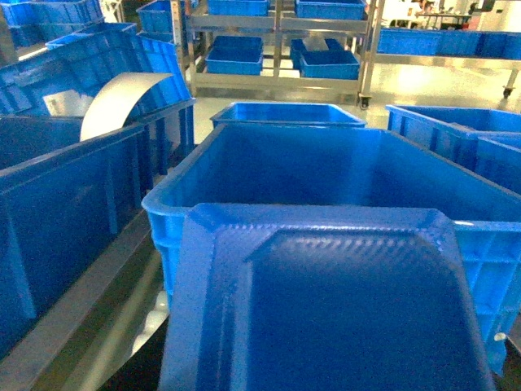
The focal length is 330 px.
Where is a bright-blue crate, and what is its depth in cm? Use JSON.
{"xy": [303, 114], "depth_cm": 103.0}
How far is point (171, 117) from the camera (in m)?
0.81
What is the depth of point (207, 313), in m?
0.08
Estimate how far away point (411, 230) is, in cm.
9.0
